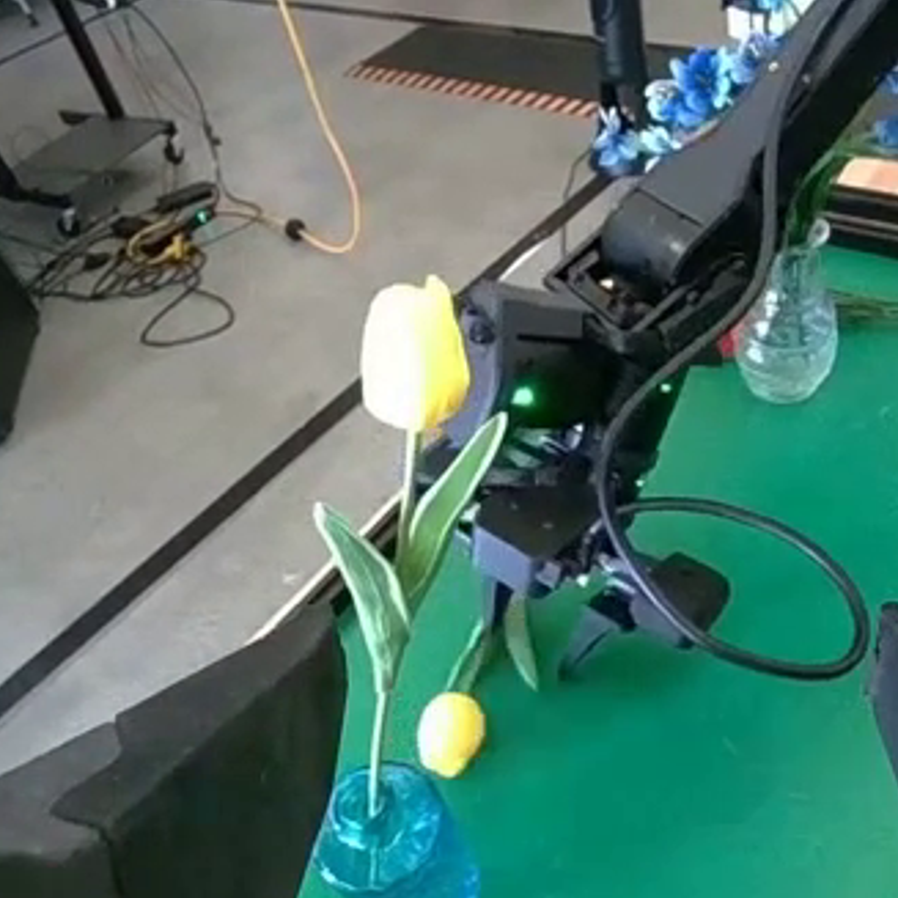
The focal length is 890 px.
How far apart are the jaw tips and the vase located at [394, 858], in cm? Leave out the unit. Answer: 32.6
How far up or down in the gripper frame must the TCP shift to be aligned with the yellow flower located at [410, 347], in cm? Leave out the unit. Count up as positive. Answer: 0.3
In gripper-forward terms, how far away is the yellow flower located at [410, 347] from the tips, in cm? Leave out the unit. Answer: 17.8
